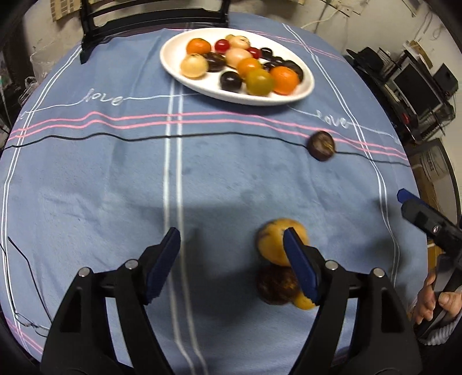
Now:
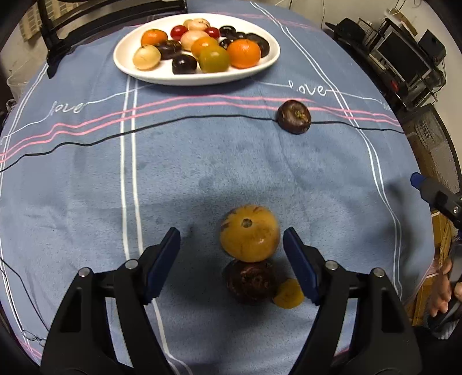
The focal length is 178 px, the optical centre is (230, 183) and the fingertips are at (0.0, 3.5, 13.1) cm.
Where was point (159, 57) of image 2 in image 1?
[206, 68]
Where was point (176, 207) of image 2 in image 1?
[218, 214]
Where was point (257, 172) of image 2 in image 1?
[290, 191]
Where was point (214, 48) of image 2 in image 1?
[261, 72]
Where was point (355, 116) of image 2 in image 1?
[370, 149]
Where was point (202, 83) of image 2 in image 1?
[247, 103]
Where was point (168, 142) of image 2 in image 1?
[214, 153]
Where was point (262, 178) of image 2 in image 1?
[293, 197]
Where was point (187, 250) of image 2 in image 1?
[225, 253]
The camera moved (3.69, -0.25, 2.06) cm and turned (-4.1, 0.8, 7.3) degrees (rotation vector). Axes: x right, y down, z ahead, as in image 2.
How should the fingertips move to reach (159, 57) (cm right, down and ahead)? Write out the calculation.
In image 1: (206, 68)
Lens distortion: too large to triangulate
Depth by eye: about 17.6 cm
Right of the camera: about -9.4 cm
Down from the camera: about -16.5 cm
Offset = (right, down, depth) - fingertips = (-9.4, -16.5, 17.6) - (0.0, 3.5, 13.1) = (-9.4, -20.0, 4.5) cm
If I closed now, would that point be between the fingertips? no
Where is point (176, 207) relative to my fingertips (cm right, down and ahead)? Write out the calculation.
In image 1: (218, 214)
Lens distortion: small
Without the rotation = (218, 214) rotated by (4.1, -0.8, -7.3) degrees = (219, 202)
Parallax in x = 219 - 176 = 43 px
Pixels from centre = 219 - 230 = -11 px
Depth = (focal length * move right - pixels from centre * move ahead) / parallax = (178 * 3.69 - (-11) * 2.06) / 43 = (656.82 - (-22.66)) / 43 = 679.48 / 43 = 15.8 cm
Right of the camera: about -5.0 cm
Down from the camera: about 2.3 cm
Offset = (right, down, depth) - fingertips = (-5.0, 2.3, 15.8) - (0.0, 3.5, 13.1) = (-5.0, -1.2, 2.7) cm
If I closed now, would that point be between the fingertips? no
